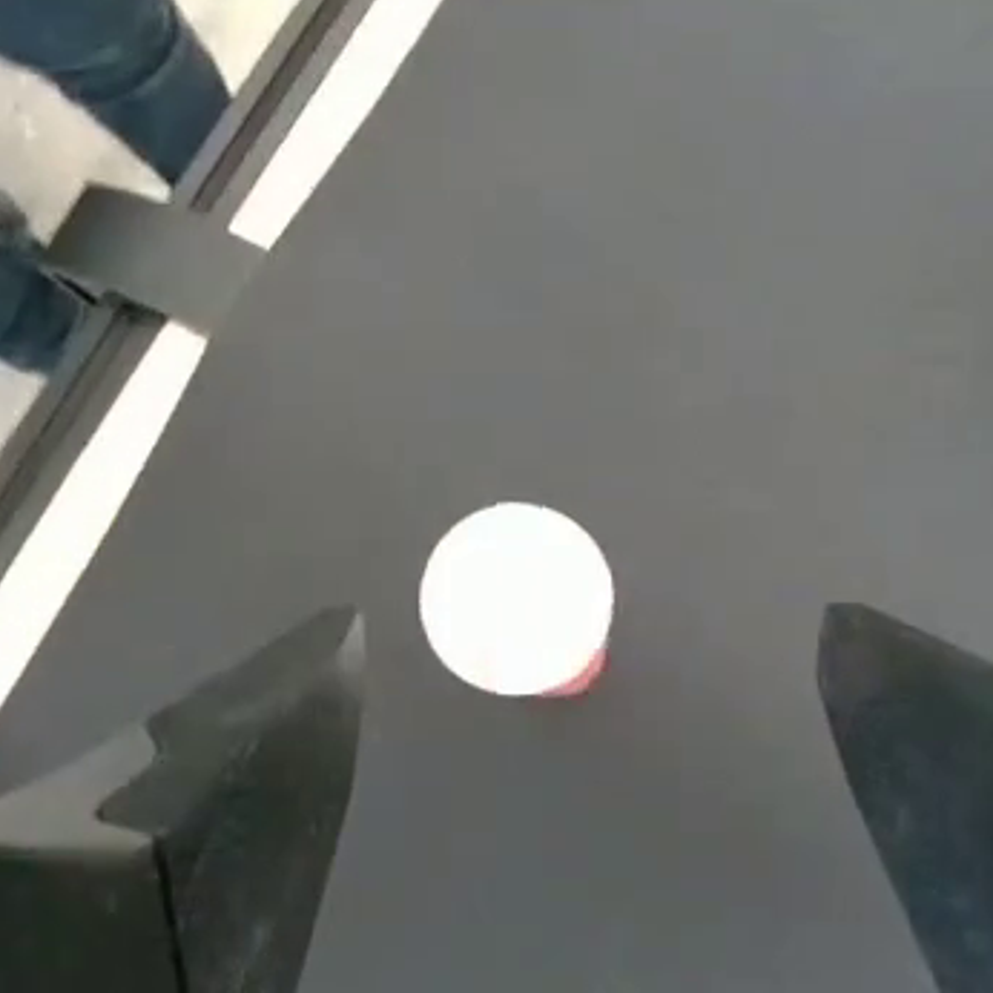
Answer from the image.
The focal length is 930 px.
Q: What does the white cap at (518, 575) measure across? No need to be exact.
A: approximately 3 cm
